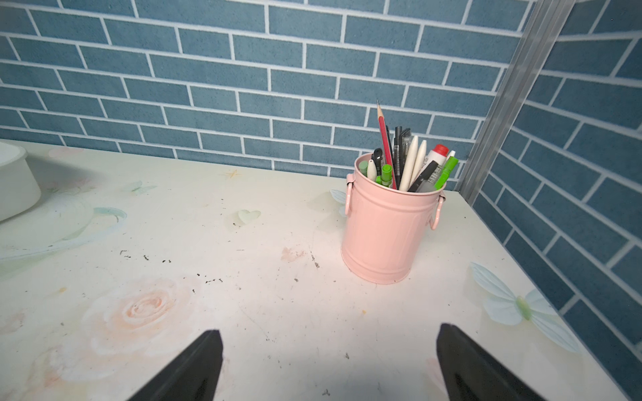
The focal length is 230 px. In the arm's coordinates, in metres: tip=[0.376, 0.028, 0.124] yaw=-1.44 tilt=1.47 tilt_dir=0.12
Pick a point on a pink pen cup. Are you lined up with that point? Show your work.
Pink pen cup: at (389, 215)
Where the gripper would land if lowered vertically: below the picture
Error right in the picture ~ 0.066 m
Error up in the picture ~ 0.134 m
Picture right, in the arm's axes = (cos(yaw), sin(yaw)) = (cos(-1.44), sin(-1.44)) = (0.130, -0.991)
Picture up, in the arm's axes = (-sin(yaw), cos(yaw)) = (0.991, 0.130)
Move = error right * picture right + error up * picture up = 0.066 * (0.130, -0.991) + 0.134 * (0.991, 0.130) = (0.141, -0.048) m
Target = tip + move = (0.376, 0.028) + (0.141, -0.048) = (0.517, -0.020) m
Length of the move = sqrt(0.141**2 + (-0.048)**2) = 0.149 m
Lined up (within 0.02 m)? 0.149 >= 0.02, so no
